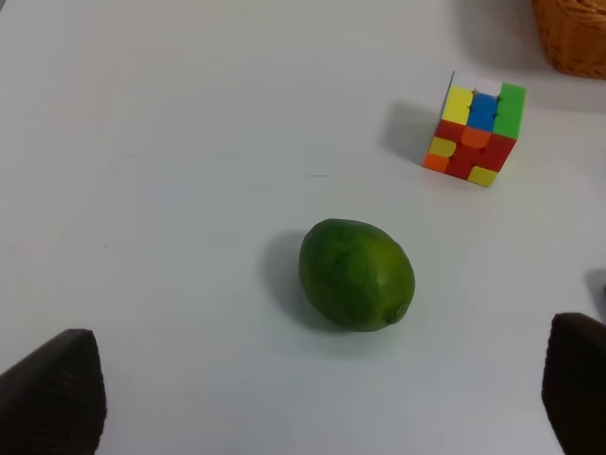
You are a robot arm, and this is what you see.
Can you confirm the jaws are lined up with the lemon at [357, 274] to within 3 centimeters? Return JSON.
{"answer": false}
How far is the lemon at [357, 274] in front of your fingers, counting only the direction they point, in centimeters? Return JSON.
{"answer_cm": 12.7}
